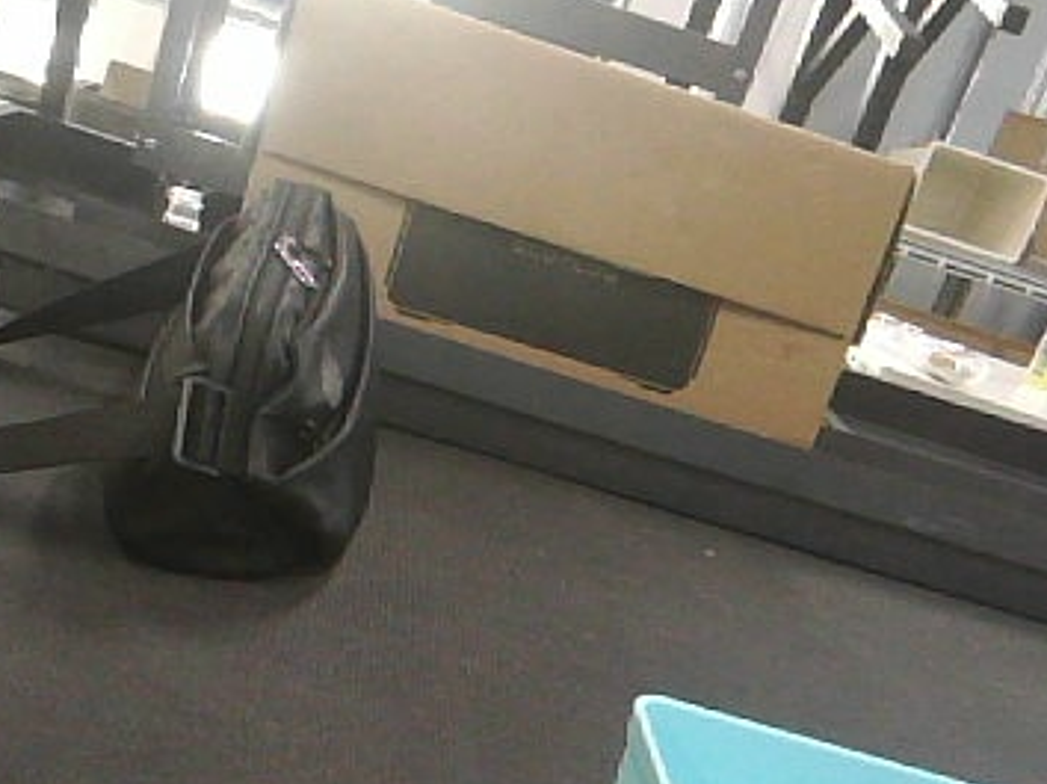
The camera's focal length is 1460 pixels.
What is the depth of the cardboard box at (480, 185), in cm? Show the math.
Real size ≈ 45.0 cm
Edges: (266, 112), (865, 317)
Apparent size = √((865 − 266)² + (317 − 112)²) = 633 px
Distance from the camera = focal length × real size ÷ apparent size = 1460 × 45.0 ÷ 633 = 103.8 cm
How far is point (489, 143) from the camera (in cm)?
101.7
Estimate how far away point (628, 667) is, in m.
0.811
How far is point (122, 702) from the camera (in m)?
0.618
